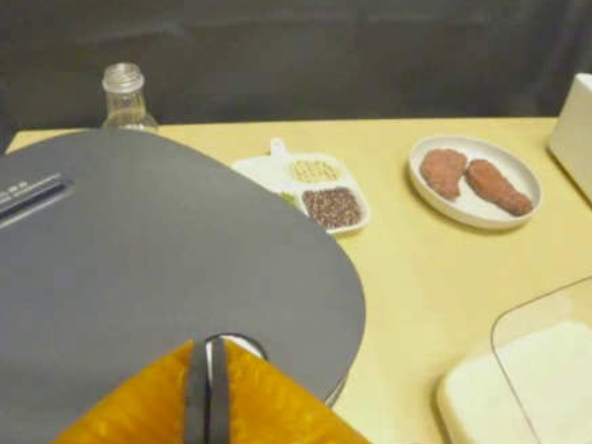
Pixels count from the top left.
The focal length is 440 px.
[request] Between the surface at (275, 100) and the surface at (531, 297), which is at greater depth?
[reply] The surface at (275, 100).
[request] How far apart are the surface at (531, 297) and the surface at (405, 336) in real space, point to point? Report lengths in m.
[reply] About 0.184 m.
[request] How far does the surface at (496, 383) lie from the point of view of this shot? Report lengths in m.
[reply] About 0.355 m.
